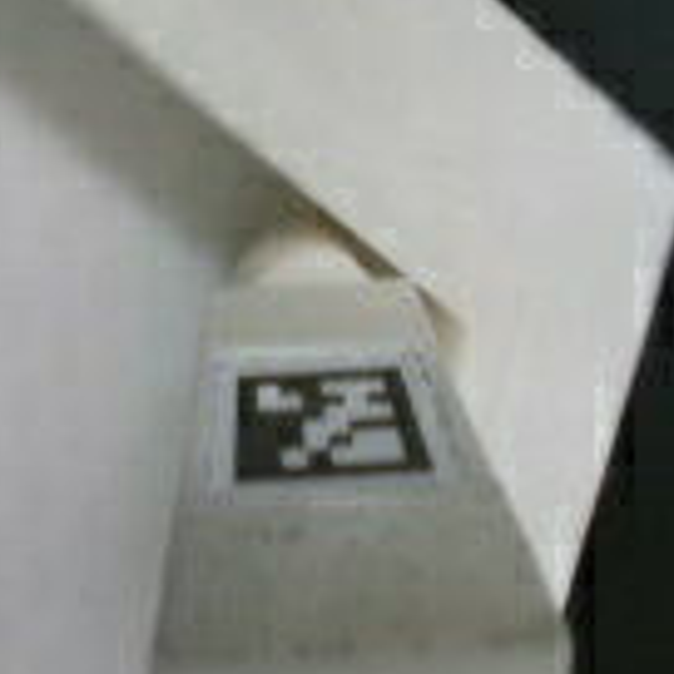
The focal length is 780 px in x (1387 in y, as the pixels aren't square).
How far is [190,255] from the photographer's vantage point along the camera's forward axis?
14.0cm

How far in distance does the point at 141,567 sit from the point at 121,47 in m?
0.05

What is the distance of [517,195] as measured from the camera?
12.3cm

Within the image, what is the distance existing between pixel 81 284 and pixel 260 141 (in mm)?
43

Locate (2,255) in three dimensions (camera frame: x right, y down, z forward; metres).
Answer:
(-0.059, -0.008, 0.135)

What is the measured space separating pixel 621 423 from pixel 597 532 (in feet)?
0.04

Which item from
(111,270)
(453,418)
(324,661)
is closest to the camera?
(324,661)

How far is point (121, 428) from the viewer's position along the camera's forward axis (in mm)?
142

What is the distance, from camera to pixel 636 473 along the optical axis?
0.533ft

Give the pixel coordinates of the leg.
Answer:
(334, 577)

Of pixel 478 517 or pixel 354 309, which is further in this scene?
pixel 354 309

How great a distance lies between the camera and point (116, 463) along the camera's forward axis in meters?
0.14

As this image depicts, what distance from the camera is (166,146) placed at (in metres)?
0.14

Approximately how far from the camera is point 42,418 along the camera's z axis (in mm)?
139

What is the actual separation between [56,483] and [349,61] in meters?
0.07

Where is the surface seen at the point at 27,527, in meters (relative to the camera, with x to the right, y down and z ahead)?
(-0.057, 0.020, 0.141)

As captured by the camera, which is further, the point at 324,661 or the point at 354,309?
the point at 354,309

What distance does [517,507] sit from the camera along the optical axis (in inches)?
5.04
